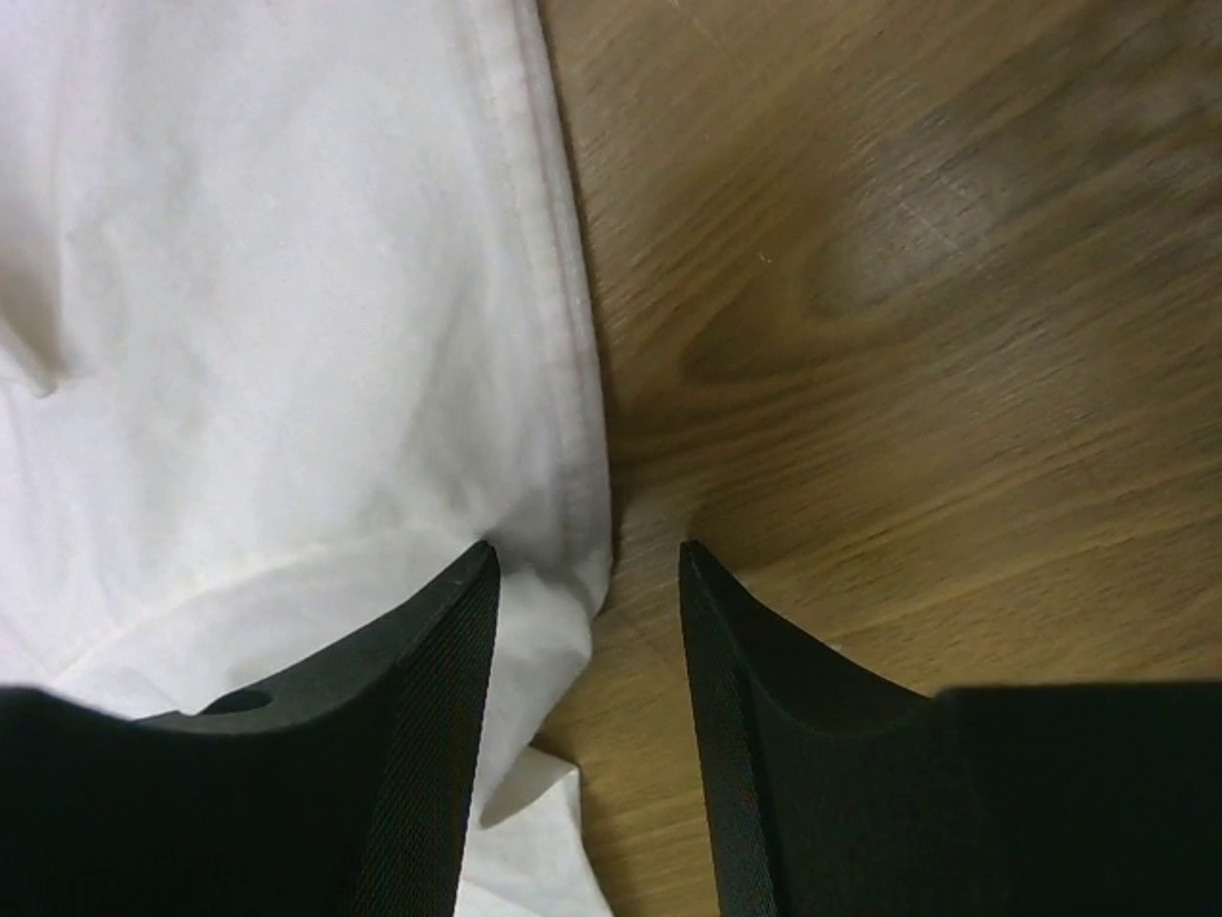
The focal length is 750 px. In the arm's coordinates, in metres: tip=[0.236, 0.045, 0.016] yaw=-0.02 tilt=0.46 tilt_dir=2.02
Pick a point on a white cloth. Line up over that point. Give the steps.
White cloth: pixel (298, 371)
Going straight down, the gripper lands at: (589, 553)
Error right in the image ≈ -0.059 m
Error up in the image ≈ 0.035 m
Image right, in the arm's axes = (cos(yaw), sin(yaw)) = (cos(-0.02), sin(-0.02)) = (1.000, -0.020)
Image up, in the arm's axes = (-sin(yaw), cos(yaw)) = (0.020, 1.000)
Move = error right · image right + error up · image up = -0.059 · (1.000, -0.020) + 0.035 · (0.020, 1.000) = (-0.058, 0.036) m
Target = tip + move = (0.236, 0.045) + (-0.058, 0.036) = (0.178, 0.081) m
Distance to move = √((-0.058)² + 0.036²) = 0.068 m
Lined up before moving (within 0.02 m)? 0.068 ≥ 0.02, so no
